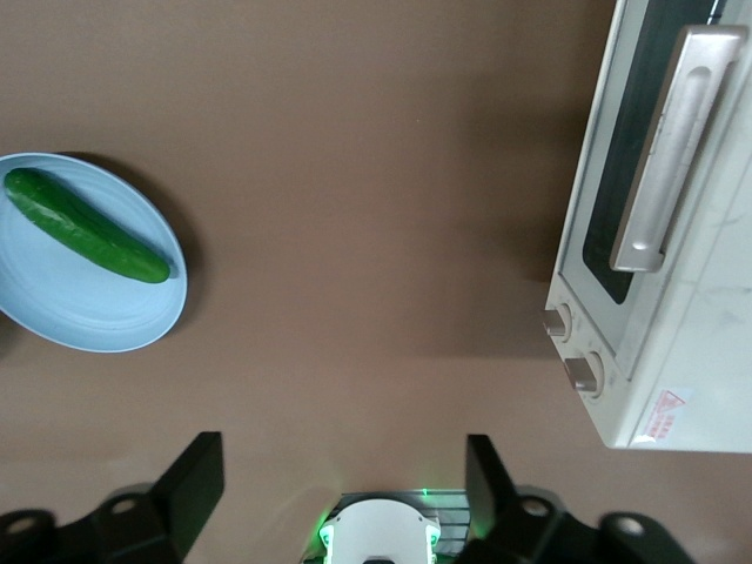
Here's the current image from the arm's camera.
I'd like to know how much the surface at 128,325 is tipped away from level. 22°.
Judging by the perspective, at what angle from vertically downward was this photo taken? 29°.
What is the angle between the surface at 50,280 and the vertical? 87°.
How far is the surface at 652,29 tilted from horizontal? 84°.
